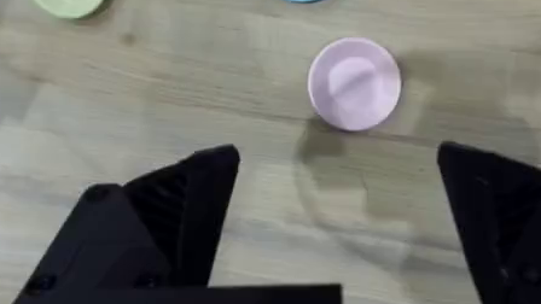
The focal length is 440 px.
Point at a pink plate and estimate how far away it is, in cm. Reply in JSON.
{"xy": [355, 80], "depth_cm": 37.5}
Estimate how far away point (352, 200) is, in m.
0.39
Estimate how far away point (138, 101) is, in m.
0.40
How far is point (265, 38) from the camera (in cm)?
38.8
